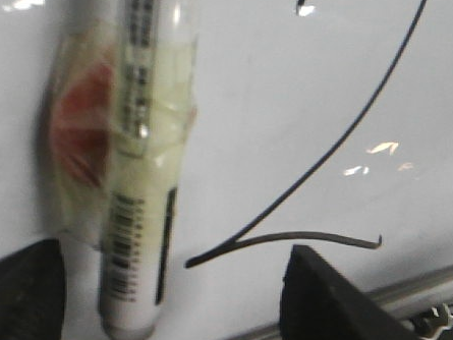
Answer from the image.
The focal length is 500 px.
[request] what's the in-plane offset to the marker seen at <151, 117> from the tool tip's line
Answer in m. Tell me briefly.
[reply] It needs 0.004 m to the left and 0.043 m up.
